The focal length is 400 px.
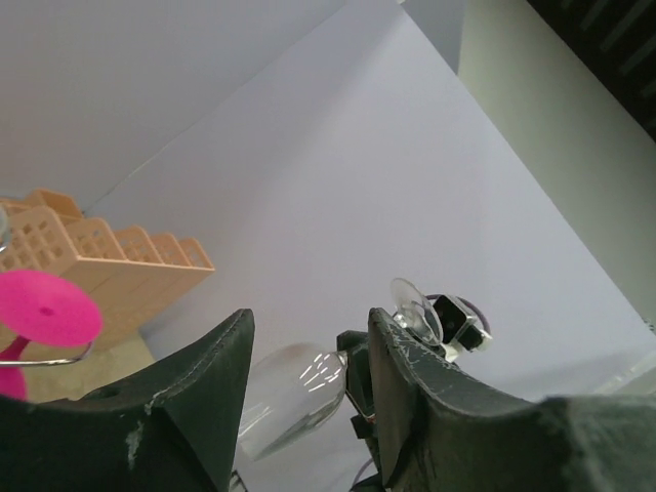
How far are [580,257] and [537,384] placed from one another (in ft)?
0.92

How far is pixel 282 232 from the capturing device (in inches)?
36.15

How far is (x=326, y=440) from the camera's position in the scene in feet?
2.74

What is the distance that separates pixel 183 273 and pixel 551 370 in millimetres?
750

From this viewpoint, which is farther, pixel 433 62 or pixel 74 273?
pixel 433 62

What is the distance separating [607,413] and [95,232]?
1.993 ft

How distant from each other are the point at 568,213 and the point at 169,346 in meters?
1.92

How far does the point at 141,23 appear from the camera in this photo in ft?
2.22

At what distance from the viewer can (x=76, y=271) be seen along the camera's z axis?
1.510ft

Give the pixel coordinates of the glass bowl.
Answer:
[298,394]

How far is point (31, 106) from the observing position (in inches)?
27.03

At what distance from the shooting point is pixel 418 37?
0.88 metres

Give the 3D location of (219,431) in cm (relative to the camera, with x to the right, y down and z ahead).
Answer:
(-2.8, 4.5, 9.9)

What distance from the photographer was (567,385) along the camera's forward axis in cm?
81.1

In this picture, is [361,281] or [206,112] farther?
[206,112]

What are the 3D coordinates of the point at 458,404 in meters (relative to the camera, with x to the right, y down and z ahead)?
(0.021, 0.025, 0.065)

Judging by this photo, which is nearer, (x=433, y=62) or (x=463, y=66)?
(x=433, y=62)

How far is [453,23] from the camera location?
48.86 inches
